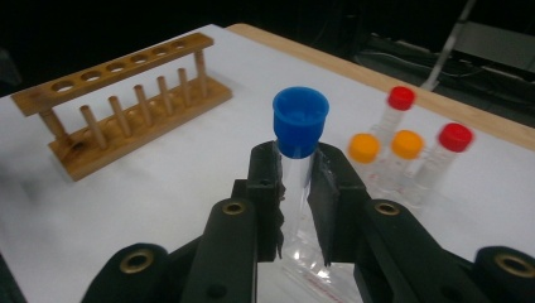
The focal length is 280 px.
Query: To push the red cap at (456, 135) off the farther of the photo's left and right edges, which side of it do I poke, right or left?
Result: right
Query: Splitting the image down the middle and listing items per half, on which half's list, right or left, does the red cap at (456, 135) appear?
Result: right
